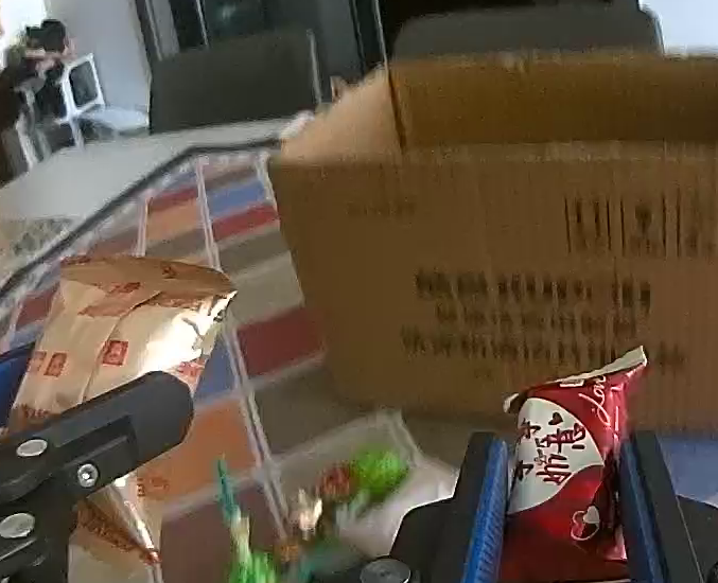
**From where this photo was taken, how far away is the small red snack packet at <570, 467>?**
11.1 centimeters

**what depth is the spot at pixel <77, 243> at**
73.3 centimeters

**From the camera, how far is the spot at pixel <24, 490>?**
9.5 centimeters

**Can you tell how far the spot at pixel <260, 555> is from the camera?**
28.3 centimeters

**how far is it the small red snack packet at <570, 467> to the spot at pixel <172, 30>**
223.3 centimeters

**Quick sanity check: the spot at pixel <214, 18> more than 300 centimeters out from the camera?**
no

